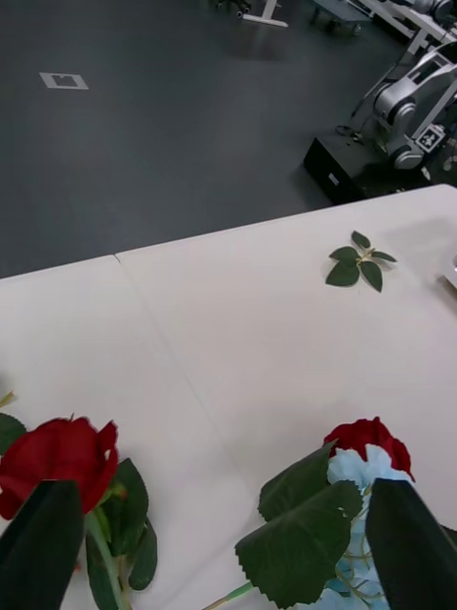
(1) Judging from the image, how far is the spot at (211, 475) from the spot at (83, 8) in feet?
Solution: 11.2
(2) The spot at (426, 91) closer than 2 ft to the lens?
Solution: no
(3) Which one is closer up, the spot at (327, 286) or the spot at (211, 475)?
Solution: spot at (211, 475)
